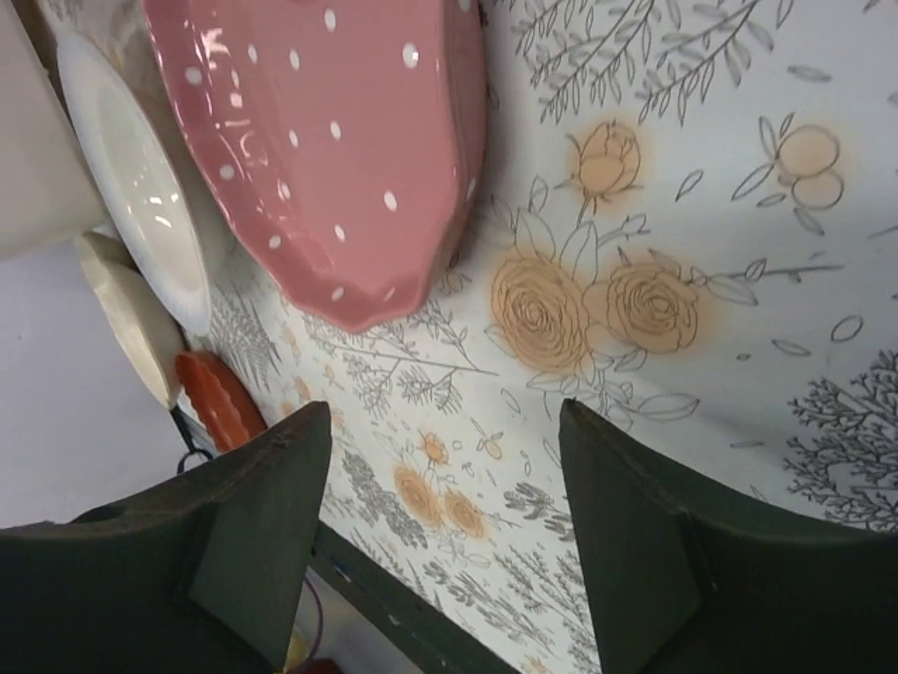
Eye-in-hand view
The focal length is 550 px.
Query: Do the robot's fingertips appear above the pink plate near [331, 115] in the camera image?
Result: no
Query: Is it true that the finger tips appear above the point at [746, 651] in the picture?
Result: yes
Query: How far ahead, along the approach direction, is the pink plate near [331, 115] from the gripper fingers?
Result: 0.107 m
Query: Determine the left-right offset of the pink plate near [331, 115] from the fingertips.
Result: 0.041 m to the left
